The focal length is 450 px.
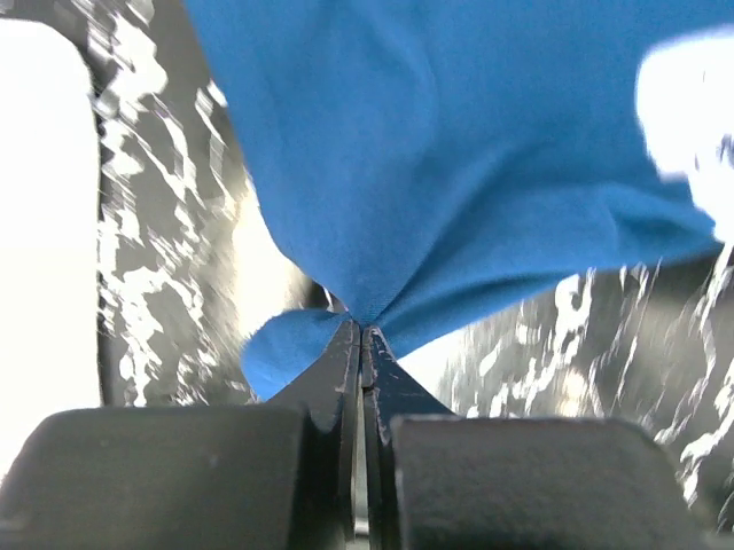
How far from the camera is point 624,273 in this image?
0.992 feet

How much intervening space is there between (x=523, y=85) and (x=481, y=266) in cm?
10.9

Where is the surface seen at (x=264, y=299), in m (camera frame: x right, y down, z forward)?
(-0.072, 0.014, 0.309)

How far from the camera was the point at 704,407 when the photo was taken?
1.073 ft

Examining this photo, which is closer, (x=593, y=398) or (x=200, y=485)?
(x=200, y=485)

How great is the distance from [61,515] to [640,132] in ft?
1.038

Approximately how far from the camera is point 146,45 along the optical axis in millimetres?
269

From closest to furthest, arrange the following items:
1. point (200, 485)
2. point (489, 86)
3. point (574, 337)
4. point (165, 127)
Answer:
point (200, 485) → point (489, 86) → point (165, 127) → point (574, 337)

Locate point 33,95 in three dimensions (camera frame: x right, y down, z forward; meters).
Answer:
(-0.205, -0.113, 0.271)

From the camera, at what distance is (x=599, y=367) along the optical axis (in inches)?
12.59

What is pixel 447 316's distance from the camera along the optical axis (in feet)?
0.843

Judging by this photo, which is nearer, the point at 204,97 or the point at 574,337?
the point at 204,97

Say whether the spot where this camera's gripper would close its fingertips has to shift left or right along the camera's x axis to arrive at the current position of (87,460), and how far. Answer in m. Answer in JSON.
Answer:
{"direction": "left", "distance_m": 0.018}

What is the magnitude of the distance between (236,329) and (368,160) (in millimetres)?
149

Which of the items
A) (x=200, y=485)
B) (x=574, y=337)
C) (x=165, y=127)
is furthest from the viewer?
(x=574, y=337)

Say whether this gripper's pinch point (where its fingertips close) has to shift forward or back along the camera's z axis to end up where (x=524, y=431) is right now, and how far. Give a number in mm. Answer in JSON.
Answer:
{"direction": "back", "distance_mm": 116}

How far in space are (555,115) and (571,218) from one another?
0.062 metres

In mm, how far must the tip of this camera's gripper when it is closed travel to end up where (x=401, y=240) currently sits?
121

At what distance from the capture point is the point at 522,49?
25.6 cm

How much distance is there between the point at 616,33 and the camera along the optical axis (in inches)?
10.04

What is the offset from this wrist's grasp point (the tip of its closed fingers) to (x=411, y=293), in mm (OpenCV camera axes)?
(25, -11, 100)

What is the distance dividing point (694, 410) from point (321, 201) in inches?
12.28

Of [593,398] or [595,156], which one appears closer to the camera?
[595,156]

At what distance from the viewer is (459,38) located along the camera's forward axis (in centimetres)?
25.6

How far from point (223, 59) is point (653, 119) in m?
0.261

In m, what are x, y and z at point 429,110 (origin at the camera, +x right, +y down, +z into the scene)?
(0.035, -0.098, 0.259)

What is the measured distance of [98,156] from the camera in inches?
11.04
